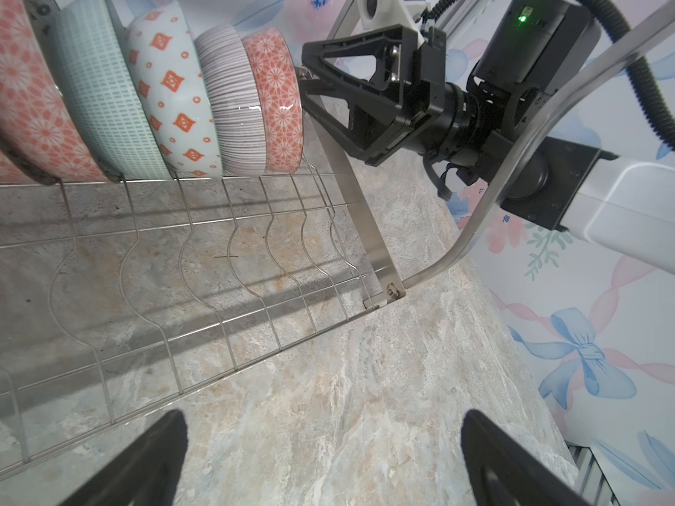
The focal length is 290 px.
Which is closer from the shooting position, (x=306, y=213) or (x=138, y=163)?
(x=138, y=163)

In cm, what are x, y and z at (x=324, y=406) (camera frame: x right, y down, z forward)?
(-1.3, 14.3, 28.3)

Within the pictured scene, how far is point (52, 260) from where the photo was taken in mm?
211

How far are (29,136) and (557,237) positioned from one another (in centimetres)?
62.8

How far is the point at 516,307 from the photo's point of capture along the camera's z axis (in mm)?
552

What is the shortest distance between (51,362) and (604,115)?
0.673 meters

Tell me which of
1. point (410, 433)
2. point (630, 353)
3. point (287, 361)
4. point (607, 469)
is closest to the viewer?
point (287, 361)

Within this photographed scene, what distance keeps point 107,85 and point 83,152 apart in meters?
0.039

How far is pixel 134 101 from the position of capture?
0.554 feet

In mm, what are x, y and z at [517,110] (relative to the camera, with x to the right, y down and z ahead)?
(141, -105, 233)

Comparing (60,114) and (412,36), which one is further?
(412,36)

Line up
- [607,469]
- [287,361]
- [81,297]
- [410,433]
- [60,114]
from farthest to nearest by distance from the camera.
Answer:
[607,469], [410,433], [287,361], [81,297], [60,114]

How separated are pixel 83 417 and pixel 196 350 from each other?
3.13 inches

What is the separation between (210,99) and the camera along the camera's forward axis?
0.655 ft

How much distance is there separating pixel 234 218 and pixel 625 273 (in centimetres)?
55.0

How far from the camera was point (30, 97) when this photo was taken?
0.143 m

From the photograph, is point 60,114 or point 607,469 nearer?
point 60,114

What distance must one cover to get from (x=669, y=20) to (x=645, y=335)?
1.491ft

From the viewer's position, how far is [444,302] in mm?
443

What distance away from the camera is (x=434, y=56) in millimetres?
215

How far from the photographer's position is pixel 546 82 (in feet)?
0.713

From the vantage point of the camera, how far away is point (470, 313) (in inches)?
18.44

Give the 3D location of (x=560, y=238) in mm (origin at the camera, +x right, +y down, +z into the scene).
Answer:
(366, -22, 484)
